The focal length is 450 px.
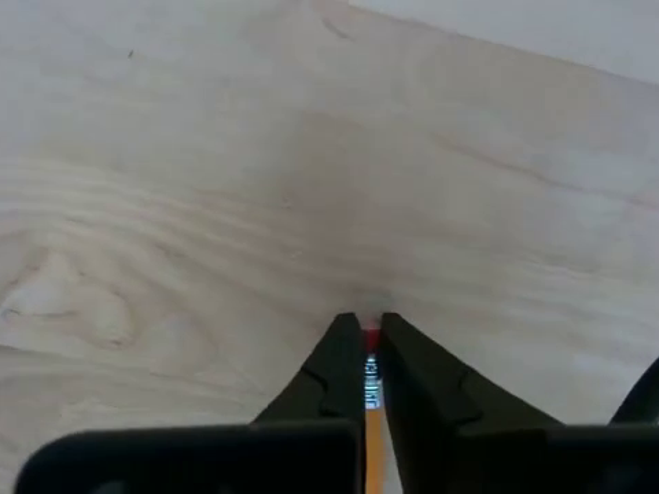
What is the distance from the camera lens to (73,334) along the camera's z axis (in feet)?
0.334

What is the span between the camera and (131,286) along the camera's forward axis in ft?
0.331

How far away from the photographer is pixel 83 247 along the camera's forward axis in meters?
0.099

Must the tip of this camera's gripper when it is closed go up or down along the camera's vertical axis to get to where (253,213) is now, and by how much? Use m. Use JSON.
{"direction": "up", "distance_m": 0.028}

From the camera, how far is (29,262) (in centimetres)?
9.9

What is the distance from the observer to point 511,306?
0.107m

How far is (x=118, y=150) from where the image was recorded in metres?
0.096

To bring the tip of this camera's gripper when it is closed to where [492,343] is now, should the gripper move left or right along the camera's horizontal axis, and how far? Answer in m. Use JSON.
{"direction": "right", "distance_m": 0.030}

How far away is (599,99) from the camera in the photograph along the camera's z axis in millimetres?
99

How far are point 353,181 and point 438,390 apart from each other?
0.164 feet

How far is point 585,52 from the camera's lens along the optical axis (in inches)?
3.84

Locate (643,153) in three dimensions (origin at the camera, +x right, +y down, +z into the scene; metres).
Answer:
(0.072, -0.022, 0.102)

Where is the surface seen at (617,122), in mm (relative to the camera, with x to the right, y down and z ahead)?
(65, -28, 100)

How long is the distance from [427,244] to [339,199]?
0.023 meters

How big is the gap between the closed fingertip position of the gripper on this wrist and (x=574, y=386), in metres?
0.054

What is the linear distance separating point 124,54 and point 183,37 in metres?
0.013

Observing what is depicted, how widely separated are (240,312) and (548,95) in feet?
0.279

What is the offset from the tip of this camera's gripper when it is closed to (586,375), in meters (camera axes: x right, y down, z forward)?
(0.055, 0.012, 0.001)

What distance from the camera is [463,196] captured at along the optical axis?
0.101 metres

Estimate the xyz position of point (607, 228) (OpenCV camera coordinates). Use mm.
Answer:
(66, -4, 105)

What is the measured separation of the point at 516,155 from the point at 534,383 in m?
0.056

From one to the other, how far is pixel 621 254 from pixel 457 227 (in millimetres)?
41
